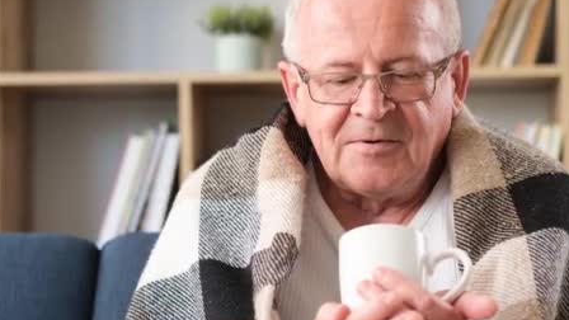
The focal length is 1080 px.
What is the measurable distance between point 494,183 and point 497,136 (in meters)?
0.12

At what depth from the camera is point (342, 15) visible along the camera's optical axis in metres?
1.43

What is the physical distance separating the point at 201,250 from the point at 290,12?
0.36 meters

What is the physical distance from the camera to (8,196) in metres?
2.68

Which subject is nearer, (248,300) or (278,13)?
(248,300)

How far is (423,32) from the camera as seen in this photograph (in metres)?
1.43

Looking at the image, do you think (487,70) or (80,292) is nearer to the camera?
(80,292)

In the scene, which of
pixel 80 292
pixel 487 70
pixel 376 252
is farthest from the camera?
pixel 487 70

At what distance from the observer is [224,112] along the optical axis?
287 centimetres

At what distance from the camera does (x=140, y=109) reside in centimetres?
289

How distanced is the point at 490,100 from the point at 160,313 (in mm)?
1586

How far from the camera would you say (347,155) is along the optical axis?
144cm

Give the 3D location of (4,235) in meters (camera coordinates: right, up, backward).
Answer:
(-0.44, -0.12, -1.70)

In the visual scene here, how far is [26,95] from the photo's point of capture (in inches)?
111

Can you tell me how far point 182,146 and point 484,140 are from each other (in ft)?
4.01

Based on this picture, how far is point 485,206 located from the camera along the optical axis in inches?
57.1

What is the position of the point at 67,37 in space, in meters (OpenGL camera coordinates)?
(-0.58, 0.33, -2.90)

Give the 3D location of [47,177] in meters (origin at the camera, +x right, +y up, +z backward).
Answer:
(-0.63, -0.05, -2.88)

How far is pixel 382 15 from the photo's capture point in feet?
4.64

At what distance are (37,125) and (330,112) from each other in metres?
1.62

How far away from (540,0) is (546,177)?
124 cm

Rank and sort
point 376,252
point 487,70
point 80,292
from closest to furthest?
point 376,252 → point 80,292 → point 487,70

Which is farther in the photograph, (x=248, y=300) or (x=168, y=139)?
(x=168, y=139)
